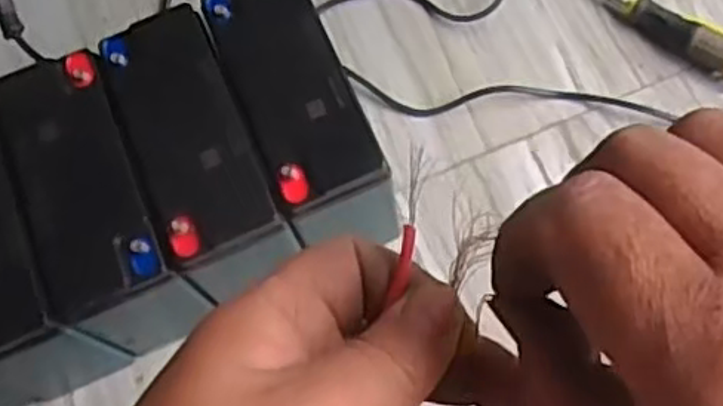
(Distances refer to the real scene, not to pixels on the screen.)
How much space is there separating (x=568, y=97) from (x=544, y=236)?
60.1 centimetres

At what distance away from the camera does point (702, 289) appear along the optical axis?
16.7 centimetres

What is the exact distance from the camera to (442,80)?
783 millimetres

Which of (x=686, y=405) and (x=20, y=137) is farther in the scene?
(x=20, y=137)

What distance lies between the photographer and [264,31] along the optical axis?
61.5 centimetres

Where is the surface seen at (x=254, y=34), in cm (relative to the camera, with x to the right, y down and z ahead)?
(-7.4, -11.6, 61.6)

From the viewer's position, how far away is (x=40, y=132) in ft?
2.011

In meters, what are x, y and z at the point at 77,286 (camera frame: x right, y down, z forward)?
(-0.176, 0.051, 0.575)

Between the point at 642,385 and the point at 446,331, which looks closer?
the point at 642,385

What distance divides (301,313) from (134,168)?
0.395 meters

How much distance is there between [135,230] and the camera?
582 millimetres

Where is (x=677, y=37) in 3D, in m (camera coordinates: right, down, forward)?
(0.274, -0.143, 0.758)

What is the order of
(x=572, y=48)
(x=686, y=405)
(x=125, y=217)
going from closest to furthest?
(x=686, y=405) < (x=125, y=217) < (x=572, y=48)

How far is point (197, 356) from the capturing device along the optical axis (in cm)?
21.1

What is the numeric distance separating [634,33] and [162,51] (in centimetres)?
41.6

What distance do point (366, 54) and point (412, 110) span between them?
0.069 m

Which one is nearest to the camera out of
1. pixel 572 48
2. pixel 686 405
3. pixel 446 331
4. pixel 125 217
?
pixel 686 405

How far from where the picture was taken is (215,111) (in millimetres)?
600

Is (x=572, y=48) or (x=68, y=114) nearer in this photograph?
(x=68, y=114)

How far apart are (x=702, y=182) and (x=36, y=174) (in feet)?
1.666

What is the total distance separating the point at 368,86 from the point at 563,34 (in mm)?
181

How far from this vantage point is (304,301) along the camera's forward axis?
22.9 centimetres

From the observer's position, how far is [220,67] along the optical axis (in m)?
0.610
